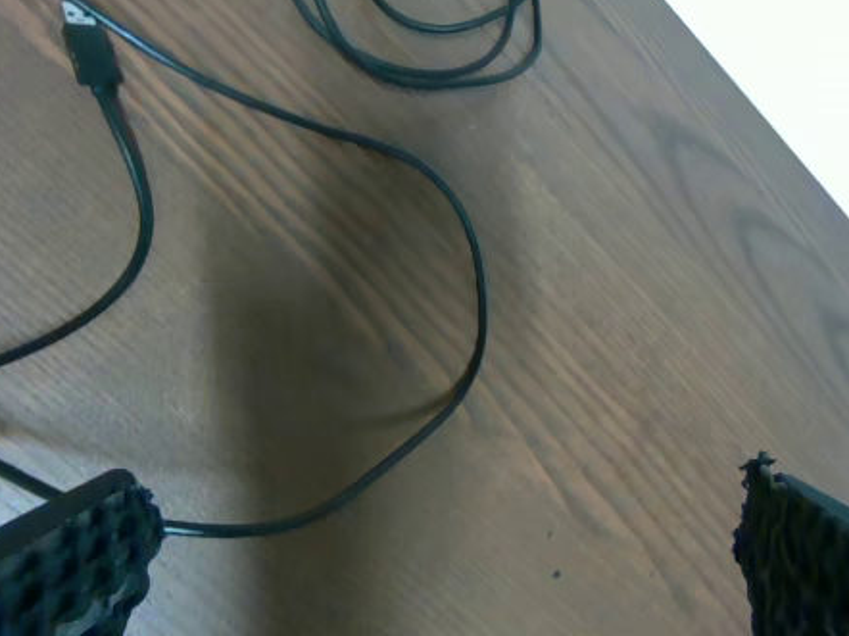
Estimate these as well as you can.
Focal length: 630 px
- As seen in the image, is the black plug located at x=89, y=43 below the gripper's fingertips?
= nope
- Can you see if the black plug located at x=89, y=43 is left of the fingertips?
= yep
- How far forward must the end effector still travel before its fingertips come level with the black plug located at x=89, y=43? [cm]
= 22.0
